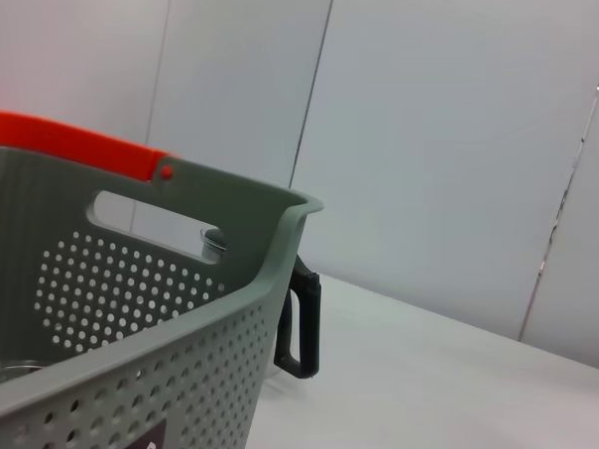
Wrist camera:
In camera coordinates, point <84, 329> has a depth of 17.1 inches.
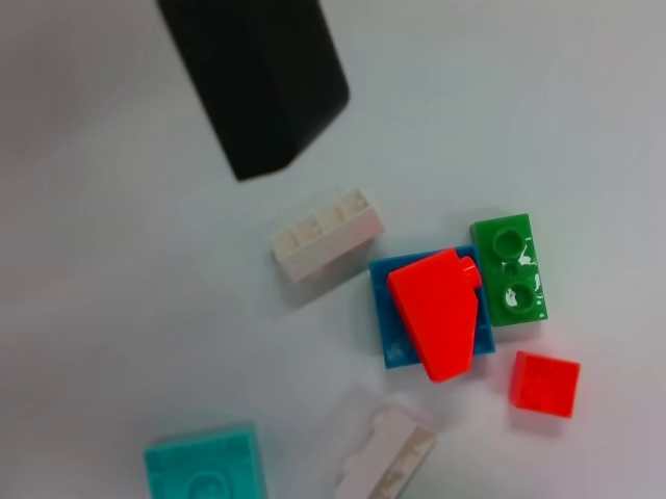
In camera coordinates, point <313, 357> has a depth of 7.7 inches.
